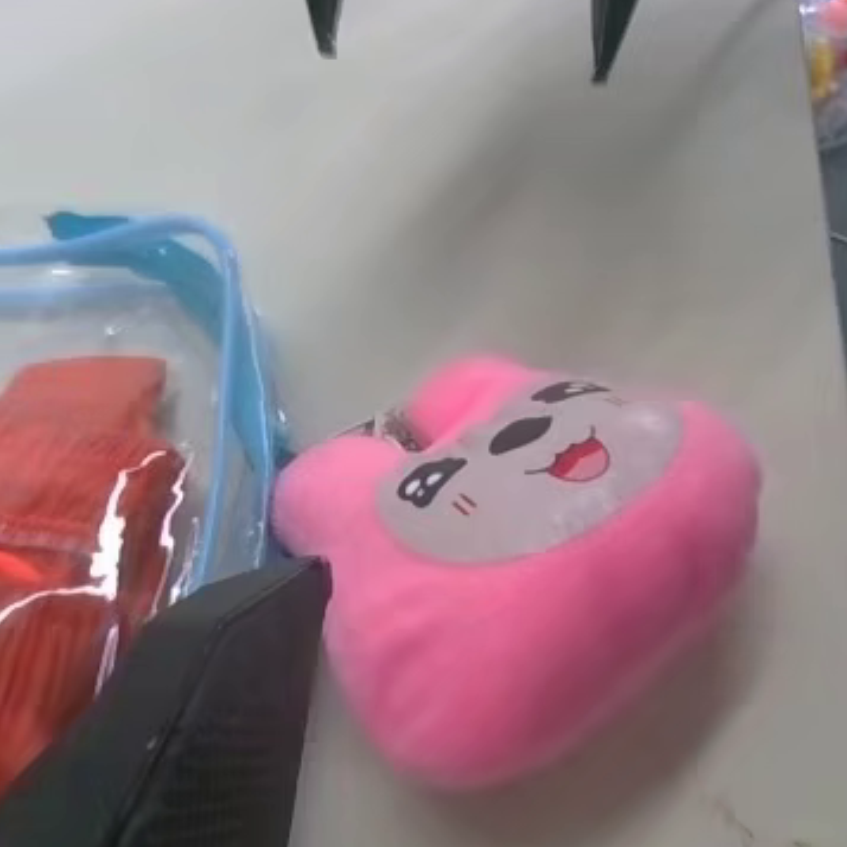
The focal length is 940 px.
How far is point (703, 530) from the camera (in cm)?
16.4
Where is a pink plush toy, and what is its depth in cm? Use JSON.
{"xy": [523, 563], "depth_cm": 15.4}
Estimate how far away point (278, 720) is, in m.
0.081
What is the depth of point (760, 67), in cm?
32.9
